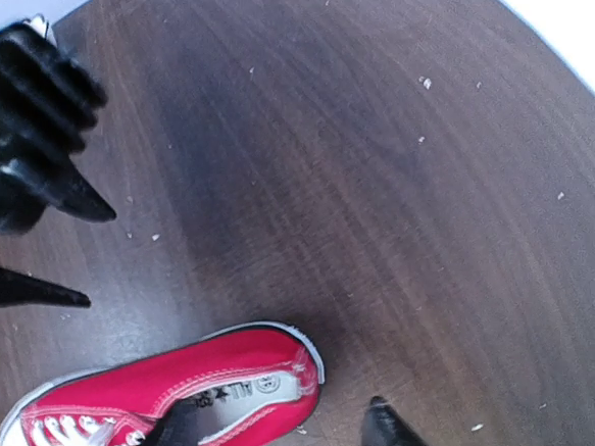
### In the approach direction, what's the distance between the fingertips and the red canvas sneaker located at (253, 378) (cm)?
About 4cm.

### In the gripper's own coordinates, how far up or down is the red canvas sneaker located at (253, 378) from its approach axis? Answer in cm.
Move the gripper 3cm down.

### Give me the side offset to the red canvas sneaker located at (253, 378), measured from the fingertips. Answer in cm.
It's 1cm to the left.

